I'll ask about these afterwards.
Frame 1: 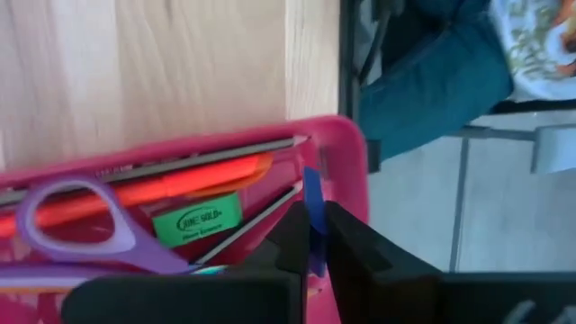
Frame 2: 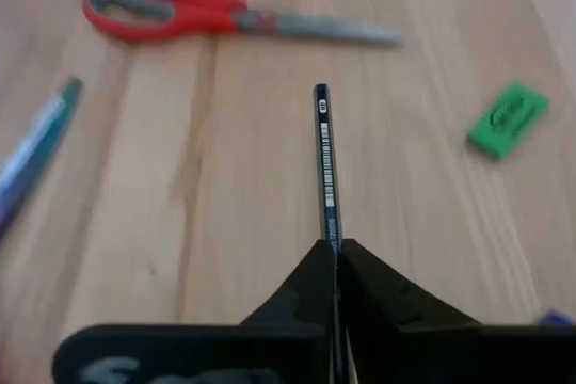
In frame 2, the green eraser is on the right.
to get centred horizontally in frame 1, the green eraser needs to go right.
